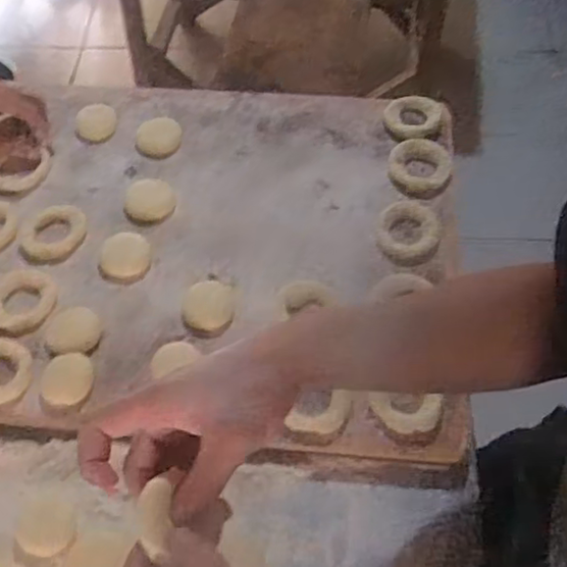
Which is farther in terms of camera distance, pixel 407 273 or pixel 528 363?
pixel 407 273

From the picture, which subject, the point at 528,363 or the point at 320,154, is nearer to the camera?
the point at 528,363

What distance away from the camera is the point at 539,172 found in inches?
90.90

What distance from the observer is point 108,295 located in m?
0.658

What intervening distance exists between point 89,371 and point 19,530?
13.9 cm

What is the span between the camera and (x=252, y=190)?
2.408ft

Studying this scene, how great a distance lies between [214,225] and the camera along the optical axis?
2.314ft

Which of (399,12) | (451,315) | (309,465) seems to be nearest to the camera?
(451,315)

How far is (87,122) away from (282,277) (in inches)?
11.96

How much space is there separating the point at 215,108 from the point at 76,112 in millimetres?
161

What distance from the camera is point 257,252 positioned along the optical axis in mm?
688

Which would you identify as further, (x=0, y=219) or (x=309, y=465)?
(x=0, y=219)

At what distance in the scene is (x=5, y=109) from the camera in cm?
74.6

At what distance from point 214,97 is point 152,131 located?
8.8 cm

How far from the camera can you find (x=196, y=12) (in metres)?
2.450

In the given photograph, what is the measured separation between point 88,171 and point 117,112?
9.5 cm

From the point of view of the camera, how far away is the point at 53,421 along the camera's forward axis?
59.4 cm

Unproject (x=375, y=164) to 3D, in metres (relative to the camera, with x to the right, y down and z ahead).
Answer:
(0.099, -0.127, 0.748)

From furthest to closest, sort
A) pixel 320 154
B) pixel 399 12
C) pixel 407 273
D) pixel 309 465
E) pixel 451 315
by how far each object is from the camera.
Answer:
1. pixel 399 12
2. pixel 320 154
3. pixel 407 273
4. pixel 309 465
5. pixel 451 315

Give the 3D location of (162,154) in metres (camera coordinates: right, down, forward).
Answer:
(-0.134, -0.143, 0.769)

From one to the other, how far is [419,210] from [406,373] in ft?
0.913

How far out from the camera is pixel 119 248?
68.7cm

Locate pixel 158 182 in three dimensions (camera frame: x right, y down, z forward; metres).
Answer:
(-0.133, -0.108, 0.738)
